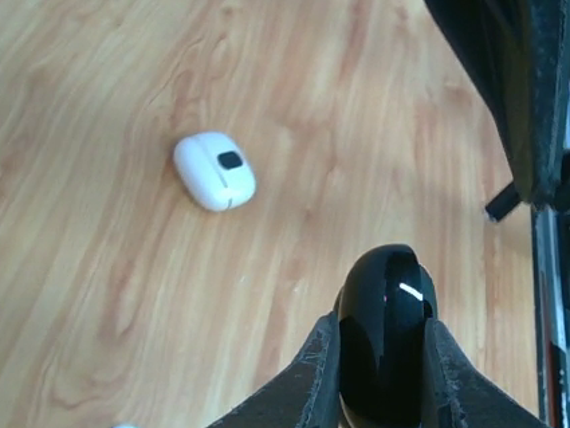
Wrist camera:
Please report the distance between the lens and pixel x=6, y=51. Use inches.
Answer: 15 inches
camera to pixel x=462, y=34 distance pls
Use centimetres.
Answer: 16 centimetres
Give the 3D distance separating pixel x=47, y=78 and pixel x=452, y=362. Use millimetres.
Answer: 344 millimetres
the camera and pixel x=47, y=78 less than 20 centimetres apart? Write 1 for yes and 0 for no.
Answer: 0
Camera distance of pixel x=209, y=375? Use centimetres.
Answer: 35 centimetres
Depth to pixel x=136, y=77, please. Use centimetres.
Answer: 42 centimetres
